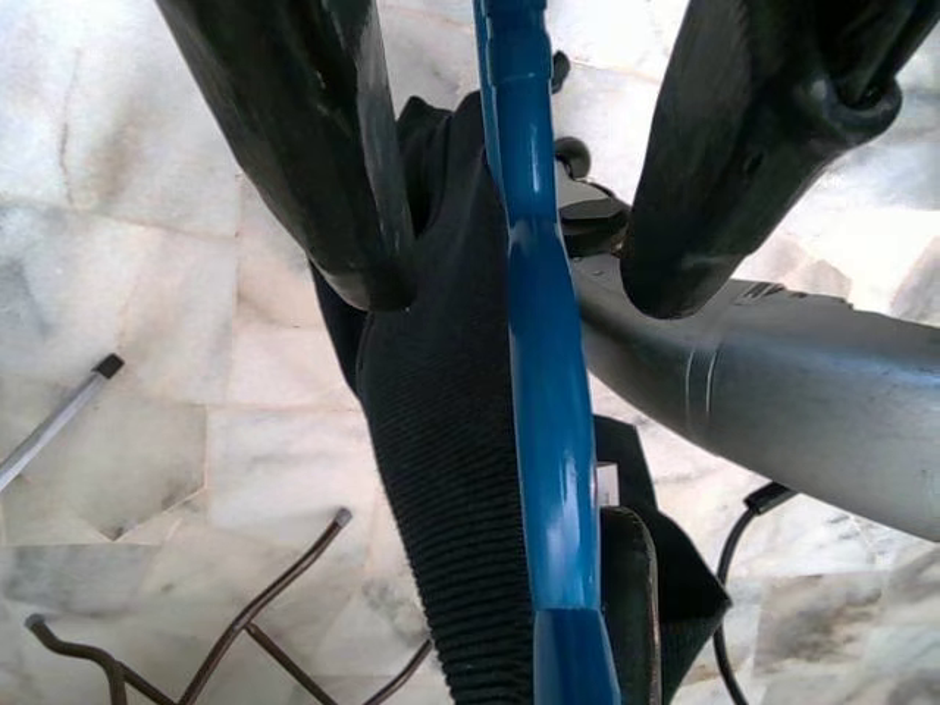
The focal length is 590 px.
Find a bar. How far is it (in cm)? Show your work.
Pixel: (535, 366)
Endpoints: (510, 355), (582, 349)
Size in the image = √((582 − 510)² + (355 − 349)²) = 72 px
Actual size ≈ 1.1 cm
Distance = focal length × actual size / size in the image = 590 × 1.1 / 72 = 9.0 cm
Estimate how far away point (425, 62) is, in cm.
67.0
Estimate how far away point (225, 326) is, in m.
0.81
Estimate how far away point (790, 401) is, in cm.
24.7
